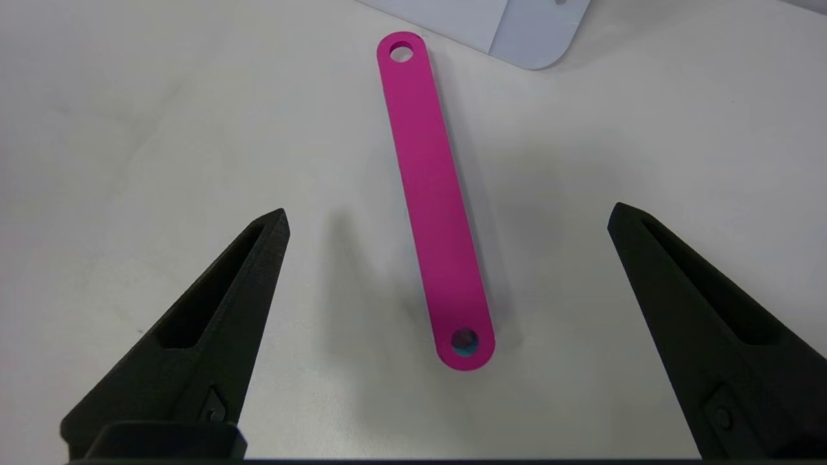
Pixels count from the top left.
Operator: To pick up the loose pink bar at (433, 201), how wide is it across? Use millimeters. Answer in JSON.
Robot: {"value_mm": 20}
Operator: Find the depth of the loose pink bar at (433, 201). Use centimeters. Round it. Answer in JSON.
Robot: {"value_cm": 15}
